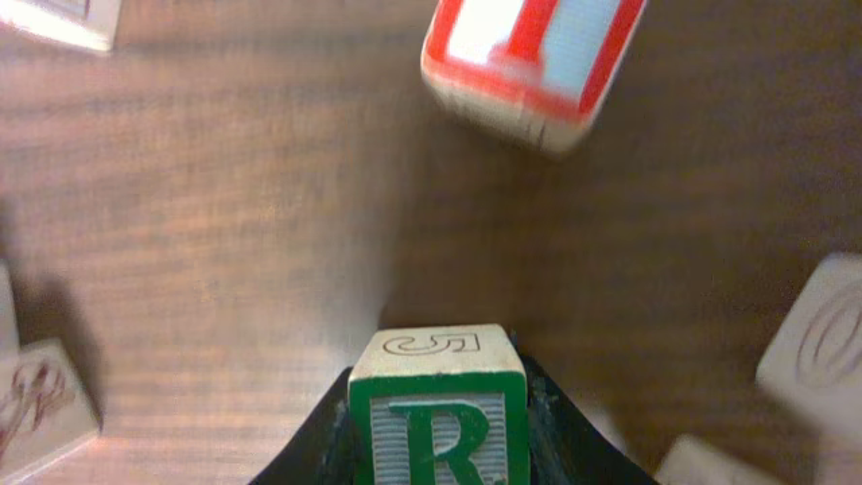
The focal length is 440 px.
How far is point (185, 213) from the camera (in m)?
0.115
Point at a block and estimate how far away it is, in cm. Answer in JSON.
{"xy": [438, 377], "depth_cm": 7.2}
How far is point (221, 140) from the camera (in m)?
0.112
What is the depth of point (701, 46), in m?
0.090
